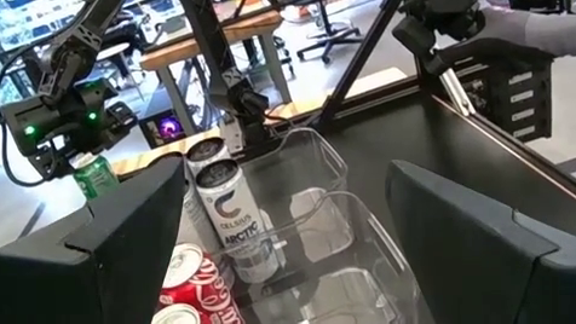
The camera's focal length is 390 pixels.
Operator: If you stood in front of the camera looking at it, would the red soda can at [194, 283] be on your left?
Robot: no
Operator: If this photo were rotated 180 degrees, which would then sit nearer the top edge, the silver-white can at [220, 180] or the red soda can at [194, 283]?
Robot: the red soda can
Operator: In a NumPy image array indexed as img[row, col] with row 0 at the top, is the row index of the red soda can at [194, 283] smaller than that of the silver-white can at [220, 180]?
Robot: no
